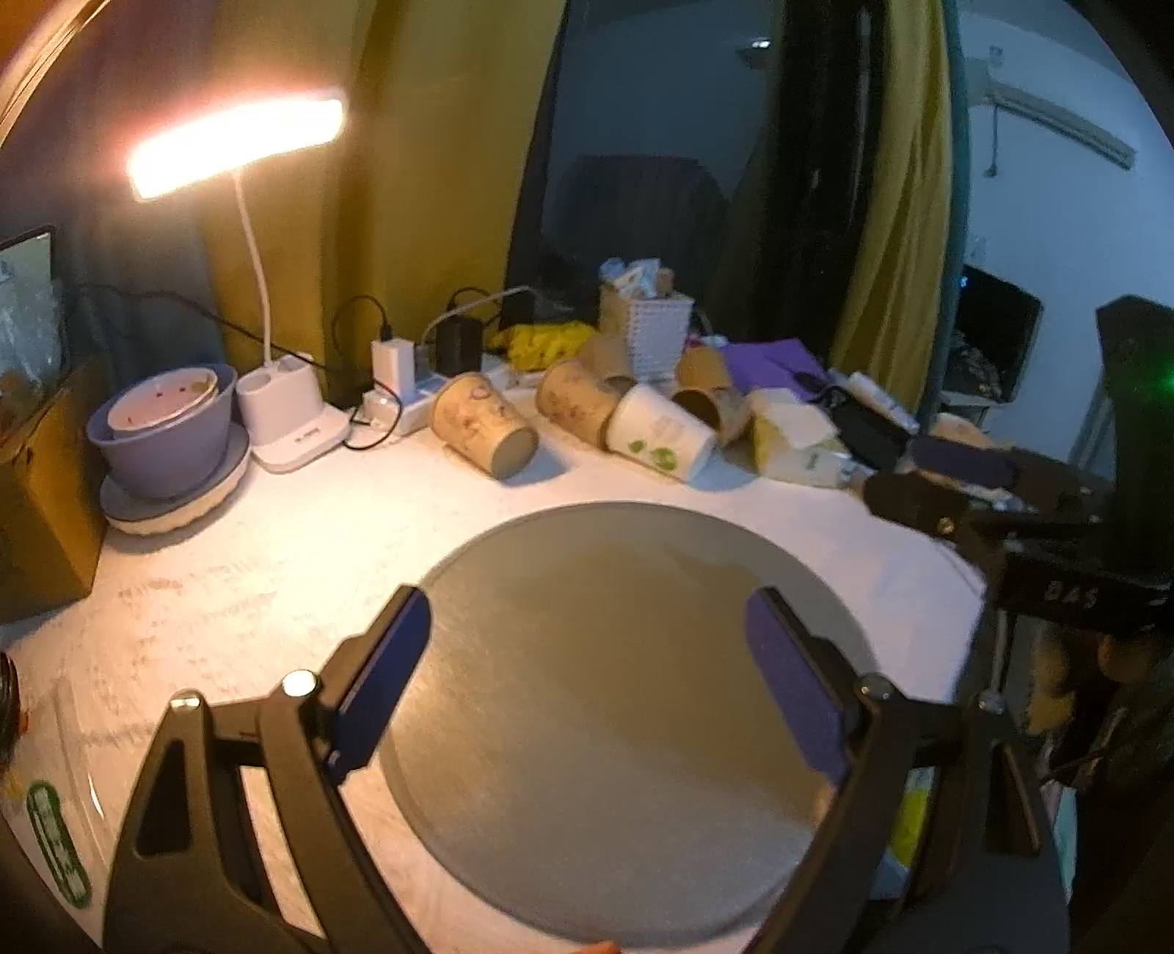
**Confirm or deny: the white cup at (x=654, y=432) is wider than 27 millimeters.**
Yes

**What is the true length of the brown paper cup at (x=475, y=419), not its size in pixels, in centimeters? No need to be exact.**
Around 10 centimeters

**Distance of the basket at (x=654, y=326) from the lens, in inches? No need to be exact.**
Around 22 inches

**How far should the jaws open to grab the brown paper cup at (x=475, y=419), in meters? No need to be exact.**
Around 0.06 meters

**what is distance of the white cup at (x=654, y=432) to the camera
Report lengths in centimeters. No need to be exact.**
Around 39 centimeters

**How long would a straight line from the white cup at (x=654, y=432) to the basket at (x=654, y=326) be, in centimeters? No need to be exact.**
Around 23 centimeters

